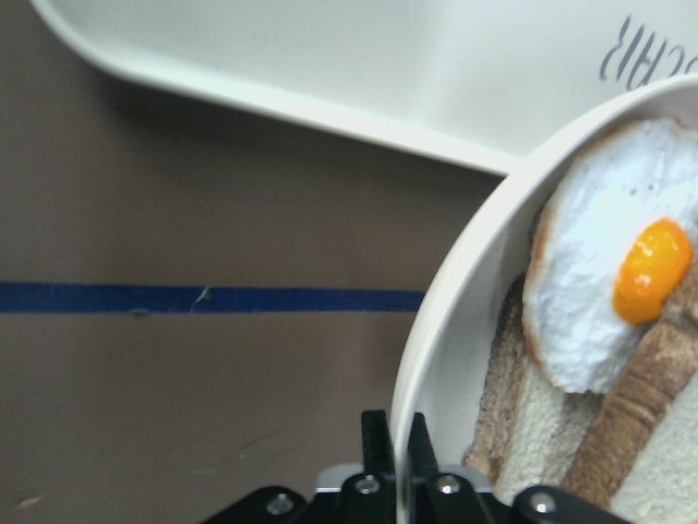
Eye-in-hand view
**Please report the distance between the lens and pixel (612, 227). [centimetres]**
approx. 14.9 centimetres

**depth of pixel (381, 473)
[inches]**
approx. 4.7 inches

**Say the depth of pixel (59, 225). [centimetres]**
approx. 15.3 centimetres

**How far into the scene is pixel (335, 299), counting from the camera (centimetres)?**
approx. 20.8 centimetres

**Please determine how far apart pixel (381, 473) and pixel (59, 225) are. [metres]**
approx. 0.118 metres

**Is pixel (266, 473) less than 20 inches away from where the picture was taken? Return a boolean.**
true

